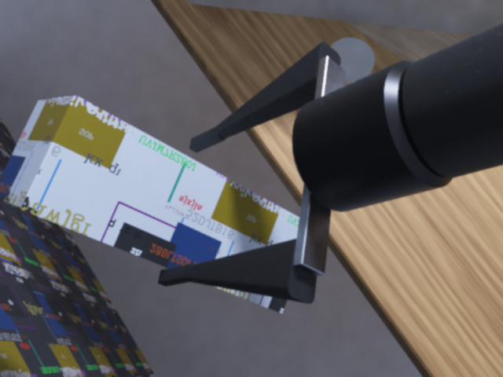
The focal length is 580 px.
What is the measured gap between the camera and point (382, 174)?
0.794ft

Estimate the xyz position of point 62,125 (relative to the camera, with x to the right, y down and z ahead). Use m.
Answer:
(-0.101, -0.034, 0.308)

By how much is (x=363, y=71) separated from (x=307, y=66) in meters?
0.217

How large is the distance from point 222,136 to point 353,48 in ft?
0.694

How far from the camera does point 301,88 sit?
31.8 cm

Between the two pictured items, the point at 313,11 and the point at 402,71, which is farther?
the point at 313,11

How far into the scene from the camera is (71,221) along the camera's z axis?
316 mm

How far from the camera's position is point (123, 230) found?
1.095 feet

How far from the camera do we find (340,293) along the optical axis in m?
1.233

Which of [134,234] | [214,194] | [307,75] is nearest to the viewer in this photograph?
[307,75]

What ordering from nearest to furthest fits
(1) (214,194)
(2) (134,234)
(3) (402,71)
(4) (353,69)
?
(3) (402,71)
(2) (134,234)
(1) (214,194)
(4) (353,69)

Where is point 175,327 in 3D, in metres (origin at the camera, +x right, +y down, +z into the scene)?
(-0.159, 0.292, 1.212)

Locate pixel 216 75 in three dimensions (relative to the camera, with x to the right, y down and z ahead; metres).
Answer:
(-0.033, -0.107, 0.544)

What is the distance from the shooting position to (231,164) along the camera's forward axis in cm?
131.3

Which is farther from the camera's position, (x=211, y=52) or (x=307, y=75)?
(x=211, y=52)

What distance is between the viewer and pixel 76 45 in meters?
1.396

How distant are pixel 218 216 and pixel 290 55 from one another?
0.238 metres

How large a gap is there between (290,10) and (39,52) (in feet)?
3.313

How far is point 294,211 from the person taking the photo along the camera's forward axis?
128.3cm

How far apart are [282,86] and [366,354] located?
979 millimetres

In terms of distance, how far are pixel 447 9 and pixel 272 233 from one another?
0.282 m

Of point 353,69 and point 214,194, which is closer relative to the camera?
point 214,194

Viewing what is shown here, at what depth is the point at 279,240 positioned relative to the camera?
1.318 ft
